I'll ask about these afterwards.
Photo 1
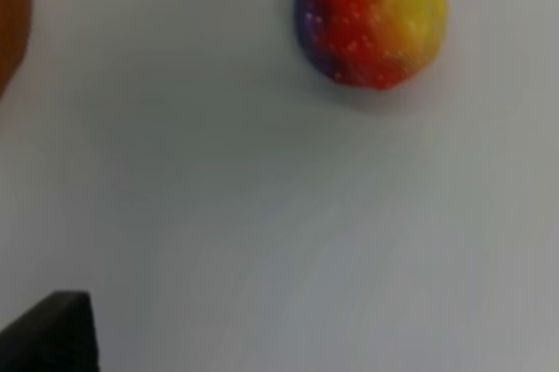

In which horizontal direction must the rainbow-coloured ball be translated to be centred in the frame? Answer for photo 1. left
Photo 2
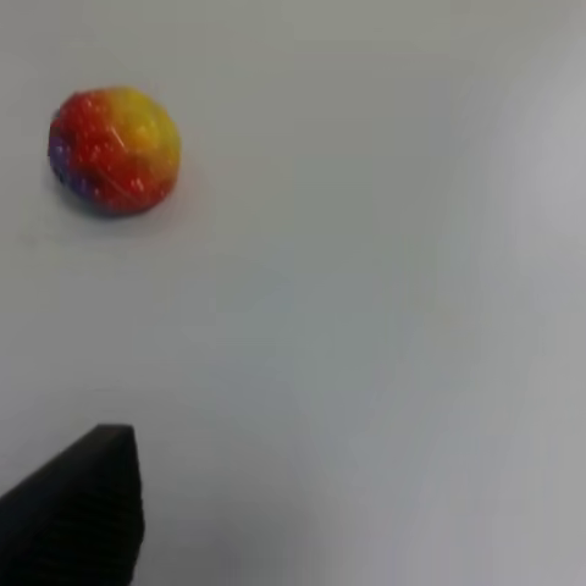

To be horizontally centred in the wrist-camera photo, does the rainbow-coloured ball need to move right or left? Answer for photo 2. right
